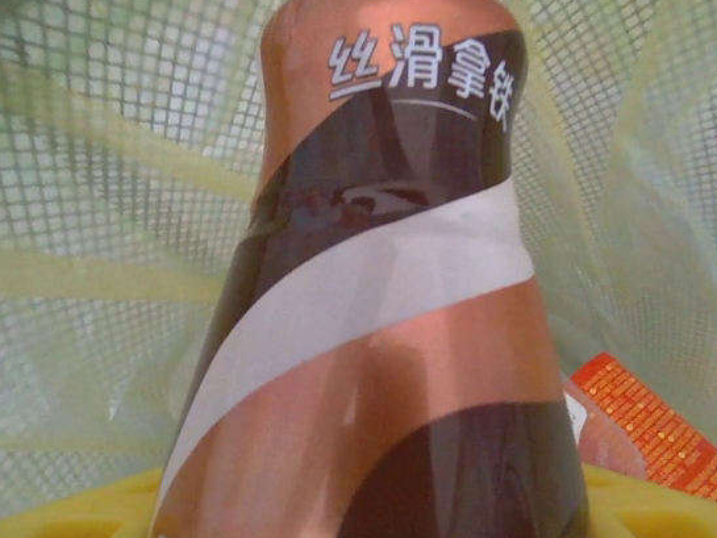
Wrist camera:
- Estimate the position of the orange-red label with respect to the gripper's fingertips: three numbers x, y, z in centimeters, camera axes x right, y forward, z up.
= 11.6, 9.1, -2.7
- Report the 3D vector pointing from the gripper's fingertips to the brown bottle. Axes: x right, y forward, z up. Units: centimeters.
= 0.1, -4.0, 1.9
